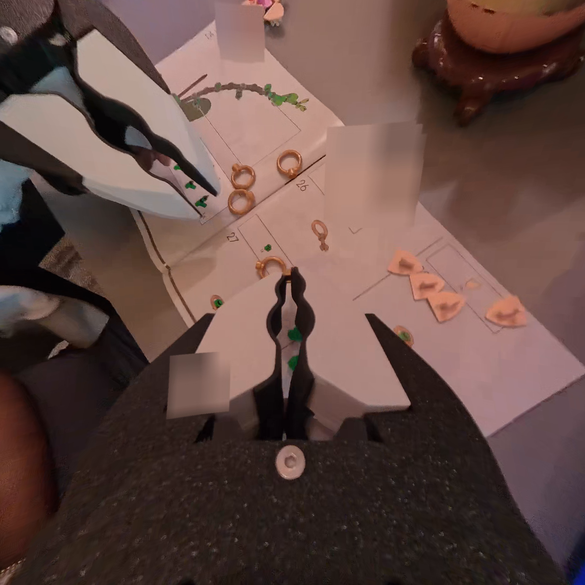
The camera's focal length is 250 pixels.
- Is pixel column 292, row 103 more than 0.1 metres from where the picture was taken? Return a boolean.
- True
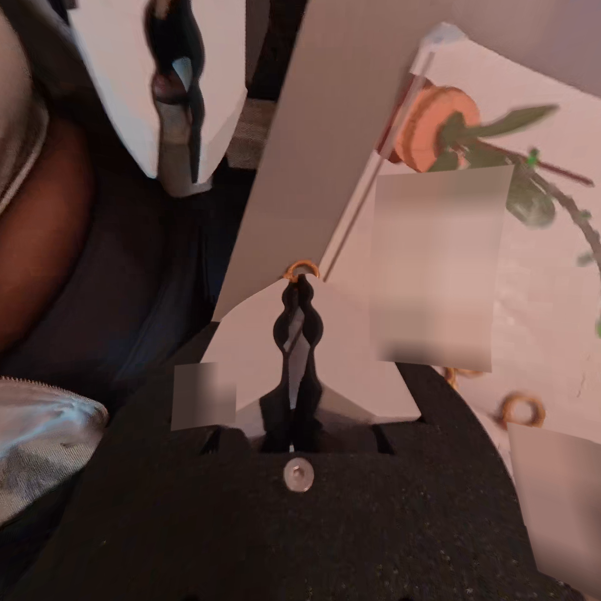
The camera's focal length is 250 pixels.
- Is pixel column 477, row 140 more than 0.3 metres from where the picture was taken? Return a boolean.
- False
